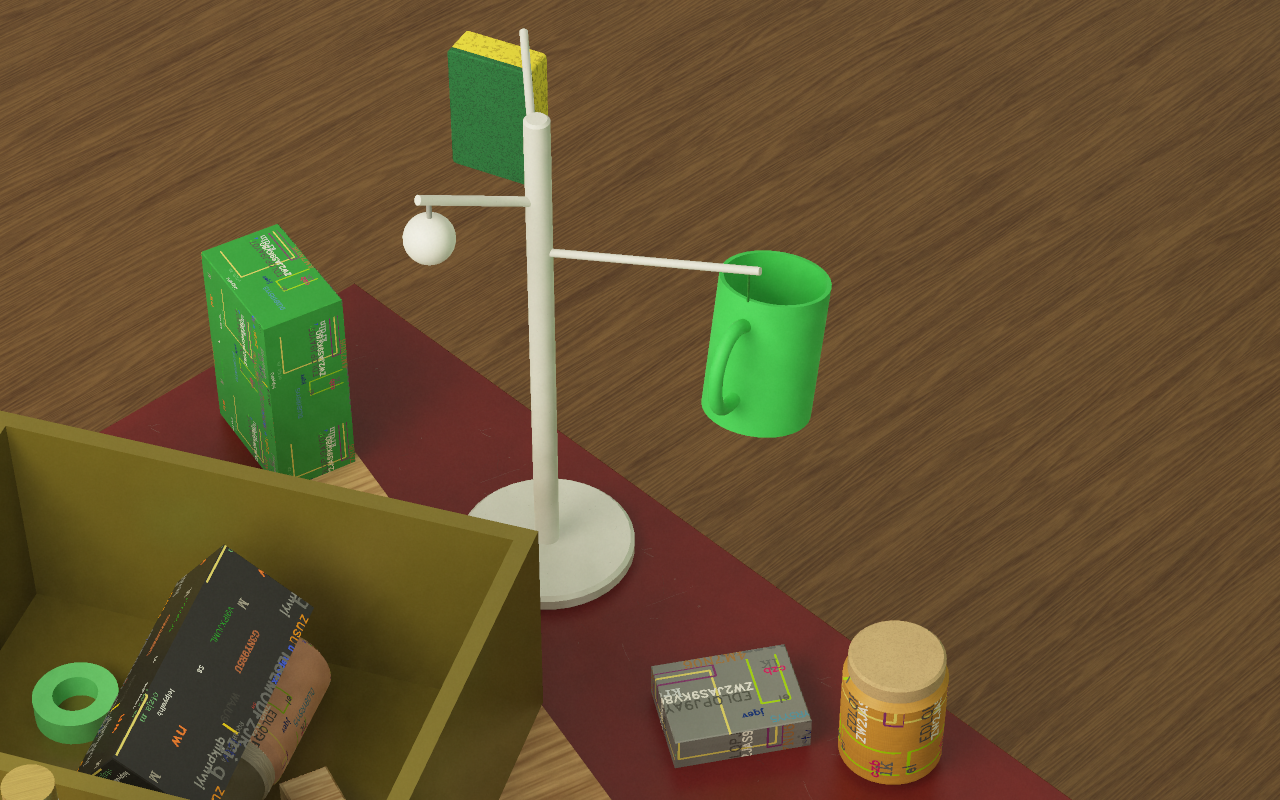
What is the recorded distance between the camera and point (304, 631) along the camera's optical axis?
7.223ft

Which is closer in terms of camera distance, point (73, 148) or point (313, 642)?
point (313, 642)

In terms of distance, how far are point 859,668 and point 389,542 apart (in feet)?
1.084

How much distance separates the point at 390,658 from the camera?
7.191 ft

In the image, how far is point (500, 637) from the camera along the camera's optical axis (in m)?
2.039

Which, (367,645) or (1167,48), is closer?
(367,645)

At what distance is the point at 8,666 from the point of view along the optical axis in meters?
2.213

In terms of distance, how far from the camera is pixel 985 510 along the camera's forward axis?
346.8cm

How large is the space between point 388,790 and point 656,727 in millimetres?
195

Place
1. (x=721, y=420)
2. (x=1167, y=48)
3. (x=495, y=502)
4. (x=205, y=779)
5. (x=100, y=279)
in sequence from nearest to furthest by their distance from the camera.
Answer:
(x=205, y=779), (x=721, y=420), (x=495, y=502), (x=100, y=279), (x=1167, y=48)

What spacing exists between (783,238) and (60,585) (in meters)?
1.714

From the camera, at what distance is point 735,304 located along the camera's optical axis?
2067mm

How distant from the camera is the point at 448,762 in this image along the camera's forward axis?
1977 mm

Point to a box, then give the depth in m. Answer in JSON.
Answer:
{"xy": [730, 706], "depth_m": 2.155}

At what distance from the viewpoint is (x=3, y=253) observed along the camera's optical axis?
3799 mm

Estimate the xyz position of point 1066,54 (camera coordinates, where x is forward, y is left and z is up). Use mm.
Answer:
(4110, -566, 458)

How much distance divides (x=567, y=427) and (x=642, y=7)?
2.760ft

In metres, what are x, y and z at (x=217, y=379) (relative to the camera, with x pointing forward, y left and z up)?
(2.388, 0.326, 0.016)
